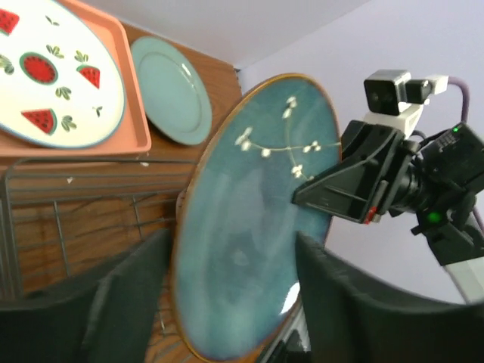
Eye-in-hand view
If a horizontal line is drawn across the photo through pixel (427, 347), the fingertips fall above it.
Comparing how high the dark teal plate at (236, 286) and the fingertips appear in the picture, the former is lower.
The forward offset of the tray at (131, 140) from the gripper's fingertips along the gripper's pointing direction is 27cm.
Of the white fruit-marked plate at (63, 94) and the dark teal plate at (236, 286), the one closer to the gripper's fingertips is the dark teal plate.
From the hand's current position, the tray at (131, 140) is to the left.
